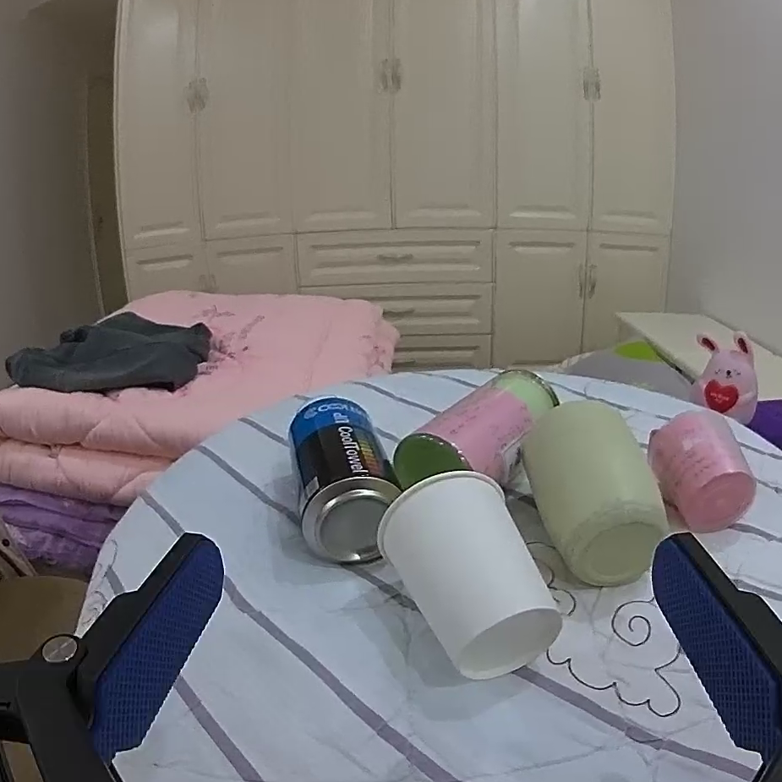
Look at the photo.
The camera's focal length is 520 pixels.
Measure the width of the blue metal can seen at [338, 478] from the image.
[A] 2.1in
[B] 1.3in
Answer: A
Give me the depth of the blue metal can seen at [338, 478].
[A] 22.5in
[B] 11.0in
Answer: B
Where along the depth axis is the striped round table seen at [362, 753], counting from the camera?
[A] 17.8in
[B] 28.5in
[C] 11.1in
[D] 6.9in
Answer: D
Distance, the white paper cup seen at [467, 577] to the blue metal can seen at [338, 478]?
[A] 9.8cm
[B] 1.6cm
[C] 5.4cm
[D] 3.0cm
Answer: A
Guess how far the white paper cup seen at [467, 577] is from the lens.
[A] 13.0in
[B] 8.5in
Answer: B
